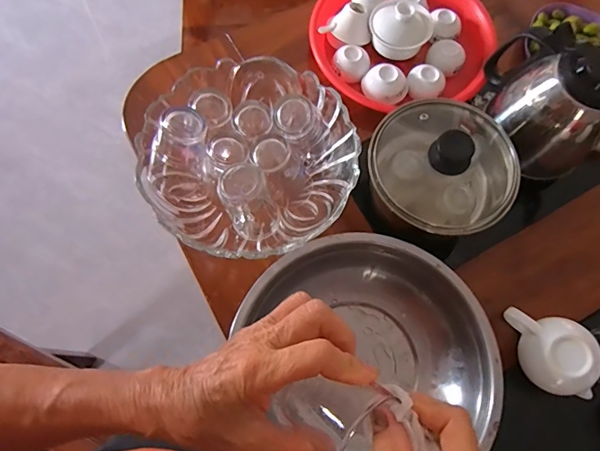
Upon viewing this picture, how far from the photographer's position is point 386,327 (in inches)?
19.45

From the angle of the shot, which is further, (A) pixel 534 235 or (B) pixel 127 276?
(B) pixel 127 276

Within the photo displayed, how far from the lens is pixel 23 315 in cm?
118.8

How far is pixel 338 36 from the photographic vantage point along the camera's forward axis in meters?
0.611

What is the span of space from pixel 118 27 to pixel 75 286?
897mm

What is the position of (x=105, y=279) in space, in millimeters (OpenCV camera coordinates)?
(-546, 150, 1208)

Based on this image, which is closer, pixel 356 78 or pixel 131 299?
pixel 356 78

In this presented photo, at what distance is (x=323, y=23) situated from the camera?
2.032ft

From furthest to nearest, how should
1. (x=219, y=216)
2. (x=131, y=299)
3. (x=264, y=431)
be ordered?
(x=131, y=299) → (x=219, y=216) → (x=264, y=431)

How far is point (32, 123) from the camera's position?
53.49 inches

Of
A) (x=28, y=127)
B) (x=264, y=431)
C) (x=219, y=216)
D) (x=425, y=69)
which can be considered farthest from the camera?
(x=28, y=127)

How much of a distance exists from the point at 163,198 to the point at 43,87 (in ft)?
4.069

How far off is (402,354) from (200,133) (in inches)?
12.64

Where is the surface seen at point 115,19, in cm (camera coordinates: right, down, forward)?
(-64.7, -72.2, 151.5)

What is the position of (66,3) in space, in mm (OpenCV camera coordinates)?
(-831, -791, 1535)

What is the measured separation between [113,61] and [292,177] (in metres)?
1.175

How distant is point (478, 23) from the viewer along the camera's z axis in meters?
0.613

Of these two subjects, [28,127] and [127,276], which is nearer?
[127,276]

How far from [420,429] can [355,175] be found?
258 mm

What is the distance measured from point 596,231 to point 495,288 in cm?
15.3

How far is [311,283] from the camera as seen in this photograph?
504 mm

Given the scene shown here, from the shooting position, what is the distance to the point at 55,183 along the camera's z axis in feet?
4.294

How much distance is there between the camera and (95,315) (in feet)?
3.866
